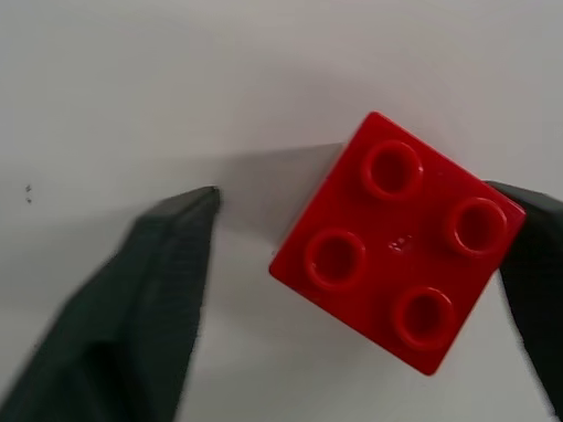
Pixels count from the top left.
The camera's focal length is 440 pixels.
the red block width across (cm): 3.8
